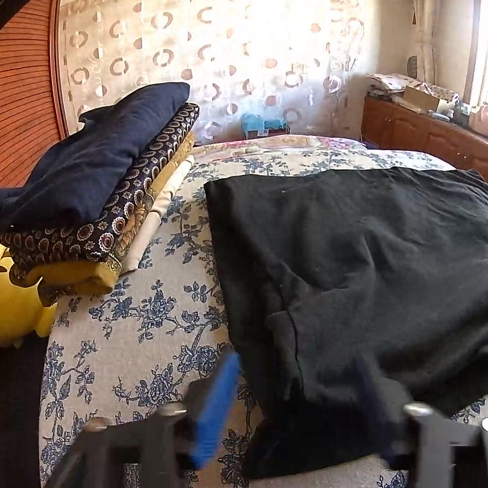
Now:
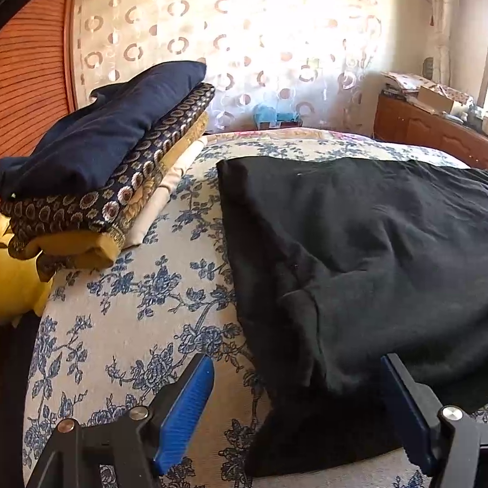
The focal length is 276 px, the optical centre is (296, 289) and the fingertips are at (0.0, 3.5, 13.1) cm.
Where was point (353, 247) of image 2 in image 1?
[337, 262]
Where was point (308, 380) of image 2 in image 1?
[288, 395]
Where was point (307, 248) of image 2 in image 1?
[291, 267]
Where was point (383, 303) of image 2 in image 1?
[364, 317]
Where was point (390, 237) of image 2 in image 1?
[372, 251]
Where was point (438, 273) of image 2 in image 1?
[419, 282]
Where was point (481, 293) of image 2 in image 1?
[462, 299]
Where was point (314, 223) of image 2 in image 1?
[299, 241]
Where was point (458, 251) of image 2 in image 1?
[440, 259]
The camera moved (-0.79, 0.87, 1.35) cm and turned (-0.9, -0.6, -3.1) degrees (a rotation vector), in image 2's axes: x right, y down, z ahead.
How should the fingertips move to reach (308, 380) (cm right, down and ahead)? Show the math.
In image 1: (288, 395)
Lens distortion: small
With the camera's turn undone = (288, 395) rotated by (0.9, 0.6, 3.1) degrees = (285, 390)
Disparity in x = 285 - 308 = -23 px
Pixels from centre = 285 - 296 = -11 px
Depth = (focal length * move right - pixels from centre * move ahead) / disparity = (276 * (-0.79) - (-11) * 1.35) / (-23) = (-218.04 - (-14.85)) / (-23) = -203.19 / (-23) = 8.8 cm
Right of the camera = (x - centre x) * depth / focal length = (308 - 296) * 8.8 / 276 = 0.4 cm
Down from the camera = (y - centre y) * depth / focal length = (380 - 289) * 8.8 / 276 = 2.9 cm
Offset = (right, down, depth) - fingertips = (0.4, 2.9, 8.8) - (0.0, 3.5, 13.1) = (0.4, -0.6, -4.3) cm
Between the fingers? maybe
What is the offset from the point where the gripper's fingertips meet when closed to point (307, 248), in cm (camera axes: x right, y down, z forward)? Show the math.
In image 1: (291, 267)
Lens distortion: small
With the camera's turn undone = (291, 267) rotated by (0.9, 0.6, 3.1) degrees = (295, 262)
Disparity in y = 262 - 248 = 14 px
Pixels from centre = 262 - 289 = -27 px
Depth = (focal length * move down - pixels from centre * move ahead) / disparity = (276 * 0.87 - (-27) * 1.35) / 14 = (240.12 - (-36.45)) / 14 = 276.57 / 14 = 19.8 cm
Right of the camera = (x - centre x) * depth / focal length = (307 - 296) * 19.8 / 276 = 0.8 cm
Down from the camera = (y - centre y) * depth / focal length = (248 - 289) * 19.8 / 276 = -2.9 cm
Offset = (right, down, depth) - fingertips = (0.8, -2.9, 19.8) - (0.0, 3.5, 13.1) = (0.8, -6.4, 6.7) cm
Between the fingers? no
